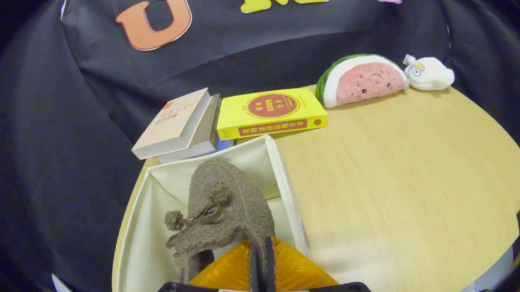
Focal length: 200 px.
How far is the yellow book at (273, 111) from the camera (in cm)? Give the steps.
Actual size ≈ 26.3 cm
Endpoints: (218, 119), (321, 105)
Size in the image = √((321 − 218)² + (119 − 105)²) = 104 px
Depth = focal length × actual size ÷ size in the image = 200 × 26.3 ÷ 104 = 50.6 cm
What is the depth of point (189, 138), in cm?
41.8
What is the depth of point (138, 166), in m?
0.846
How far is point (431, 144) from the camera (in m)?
0.334
